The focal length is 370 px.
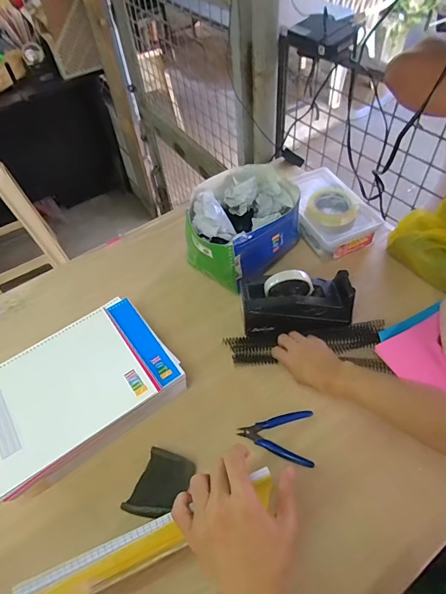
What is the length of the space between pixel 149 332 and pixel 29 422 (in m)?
0.232

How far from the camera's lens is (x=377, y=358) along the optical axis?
2.210 feet

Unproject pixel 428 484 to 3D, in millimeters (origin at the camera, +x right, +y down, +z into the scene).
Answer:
(275, 252, 502)

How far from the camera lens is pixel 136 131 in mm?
2139

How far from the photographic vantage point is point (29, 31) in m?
1.959

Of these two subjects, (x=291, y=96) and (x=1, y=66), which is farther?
(x=1, y=66)

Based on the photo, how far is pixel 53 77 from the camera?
6.453 ft

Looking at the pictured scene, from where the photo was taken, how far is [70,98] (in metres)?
2.415

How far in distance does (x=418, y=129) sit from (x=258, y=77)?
0.433 meters

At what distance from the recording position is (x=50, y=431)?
0.555 m

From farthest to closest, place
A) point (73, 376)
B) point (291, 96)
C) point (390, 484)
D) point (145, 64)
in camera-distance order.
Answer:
point (145, 64) → point (291, 96) → point (73, 376) → point (390, 484)

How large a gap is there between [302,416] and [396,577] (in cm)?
23.3

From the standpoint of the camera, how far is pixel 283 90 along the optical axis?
39.70 inches

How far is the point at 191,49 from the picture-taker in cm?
120.3

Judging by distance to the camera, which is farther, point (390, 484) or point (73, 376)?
point (73, 376)

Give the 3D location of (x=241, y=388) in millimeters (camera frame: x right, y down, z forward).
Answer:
(34, 163, 672)

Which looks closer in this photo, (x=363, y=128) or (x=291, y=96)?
(x=363, y=128)

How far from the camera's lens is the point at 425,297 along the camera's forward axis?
0.756 meters

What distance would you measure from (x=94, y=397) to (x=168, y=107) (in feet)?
4.921

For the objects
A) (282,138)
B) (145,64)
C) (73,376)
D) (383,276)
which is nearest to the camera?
(73,376)

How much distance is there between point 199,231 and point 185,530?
1.879ft

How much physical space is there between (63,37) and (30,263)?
1211 mm

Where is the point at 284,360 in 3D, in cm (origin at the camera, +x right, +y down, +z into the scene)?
(10.0, 10.4, 61.1)
